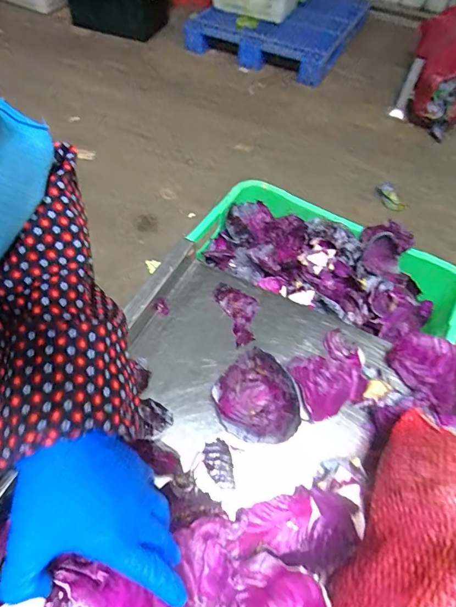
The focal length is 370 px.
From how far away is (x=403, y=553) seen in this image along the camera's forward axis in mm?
294

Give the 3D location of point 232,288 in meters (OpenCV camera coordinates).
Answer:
(0.006, -0.021, 0.524)

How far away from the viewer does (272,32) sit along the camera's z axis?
2.151 m

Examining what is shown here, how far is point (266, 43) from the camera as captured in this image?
2.195 metres

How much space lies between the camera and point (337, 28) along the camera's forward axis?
2.069 metres

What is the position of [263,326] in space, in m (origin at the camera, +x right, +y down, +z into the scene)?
(0.048, 0.031, 0.498)

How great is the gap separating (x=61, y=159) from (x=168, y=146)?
1872 millimetres

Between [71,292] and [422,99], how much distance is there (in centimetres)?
219.3

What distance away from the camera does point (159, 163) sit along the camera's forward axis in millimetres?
1959

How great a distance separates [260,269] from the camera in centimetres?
80.3

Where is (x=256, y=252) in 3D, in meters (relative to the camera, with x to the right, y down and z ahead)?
(0.060, -0.110, 0.800)

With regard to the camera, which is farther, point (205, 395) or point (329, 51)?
point (329, 51)

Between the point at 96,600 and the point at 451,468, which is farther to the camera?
the point at 451,468

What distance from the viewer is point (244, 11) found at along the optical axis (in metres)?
2.281

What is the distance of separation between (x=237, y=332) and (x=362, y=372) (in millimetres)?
163

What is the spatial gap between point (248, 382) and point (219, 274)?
17.1 centimetres

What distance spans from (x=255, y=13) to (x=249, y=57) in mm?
233

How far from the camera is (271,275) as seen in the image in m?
0.800

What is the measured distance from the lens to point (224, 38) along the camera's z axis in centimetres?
231.9

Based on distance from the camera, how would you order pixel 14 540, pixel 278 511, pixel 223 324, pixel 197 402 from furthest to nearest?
pixel 223 324 > pixel 197 402 > pixel 278 511 > pixel 14 540

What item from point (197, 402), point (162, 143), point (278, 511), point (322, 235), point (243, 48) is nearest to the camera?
point (278, 511)

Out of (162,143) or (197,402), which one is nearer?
(197,402)

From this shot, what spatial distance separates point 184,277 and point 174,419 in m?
0.203
